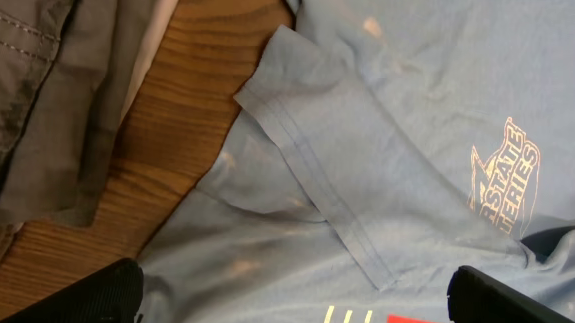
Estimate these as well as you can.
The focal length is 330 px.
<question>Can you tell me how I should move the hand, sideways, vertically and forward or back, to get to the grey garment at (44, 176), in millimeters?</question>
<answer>Left 101 mm, up 10 mm, forward 43 mm.</answer>
